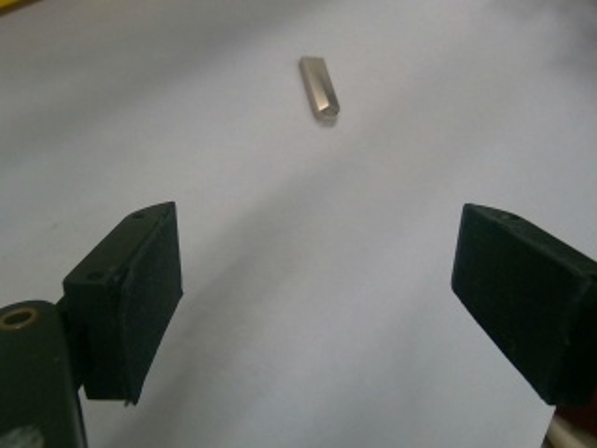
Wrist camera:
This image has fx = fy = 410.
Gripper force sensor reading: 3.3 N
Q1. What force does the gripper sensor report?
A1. 3.3 N

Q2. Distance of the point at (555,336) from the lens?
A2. About 0.075 m.

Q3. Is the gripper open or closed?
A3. The gripper is open.

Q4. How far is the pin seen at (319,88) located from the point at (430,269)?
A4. About 0.100 m.

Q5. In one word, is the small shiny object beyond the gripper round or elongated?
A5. Elongated

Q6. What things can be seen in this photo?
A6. Two dark gripper fingers, a small metal piece, a pale surface, and a bit of yellow in a corner

